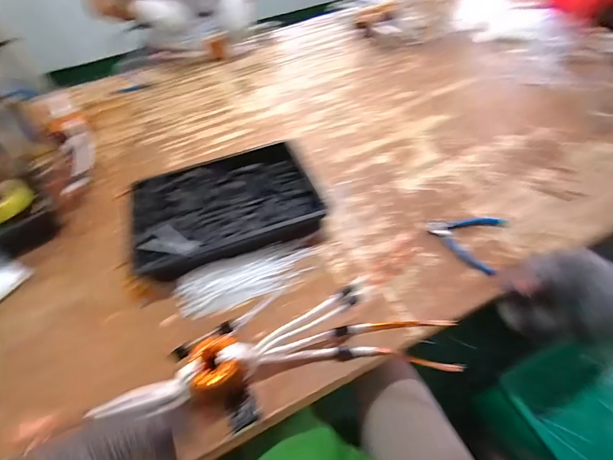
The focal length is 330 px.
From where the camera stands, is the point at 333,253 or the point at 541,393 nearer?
the point at 333,253

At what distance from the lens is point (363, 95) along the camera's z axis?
94.7cm

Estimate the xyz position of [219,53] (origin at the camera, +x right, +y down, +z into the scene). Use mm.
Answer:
(-294, -599, 1132)

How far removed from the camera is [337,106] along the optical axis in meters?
0.929

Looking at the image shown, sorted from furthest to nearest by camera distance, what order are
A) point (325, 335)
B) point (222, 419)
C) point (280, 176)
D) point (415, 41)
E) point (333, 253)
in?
1. point (415, 41)
2. point (280, 176)
3. point (333, 253)
4. point (325, 335)
5. point (222, 419)

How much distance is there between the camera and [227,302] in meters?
0.586

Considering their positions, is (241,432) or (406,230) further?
(406,230)

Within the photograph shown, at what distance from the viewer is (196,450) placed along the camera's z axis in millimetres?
428

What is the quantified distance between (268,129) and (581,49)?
0.997 m

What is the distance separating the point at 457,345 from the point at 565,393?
29.0 cm

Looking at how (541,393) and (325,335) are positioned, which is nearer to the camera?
(325,335)

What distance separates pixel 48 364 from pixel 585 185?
0.971 metres

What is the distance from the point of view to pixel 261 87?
3.373ft

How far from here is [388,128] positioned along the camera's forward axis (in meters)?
0.828

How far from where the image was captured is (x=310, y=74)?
1037 millimetres

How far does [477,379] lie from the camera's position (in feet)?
3.505

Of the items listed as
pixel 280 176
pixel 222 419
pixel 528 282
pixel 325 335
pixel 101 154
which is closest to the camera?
pixel 528 282

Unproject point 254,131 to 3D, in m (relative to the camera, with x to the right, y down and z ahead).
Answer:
(-0.139, -0.267, 0.903)

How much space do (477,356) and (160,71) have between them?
1400 millimetres

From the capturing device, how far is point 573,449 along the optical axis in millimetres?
867

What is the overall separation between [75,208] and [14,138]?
0.257m

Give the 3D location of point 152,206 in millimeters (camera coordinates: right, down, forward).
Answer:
(-302, -46, 656)

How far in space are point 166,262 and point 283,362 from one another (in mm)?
289
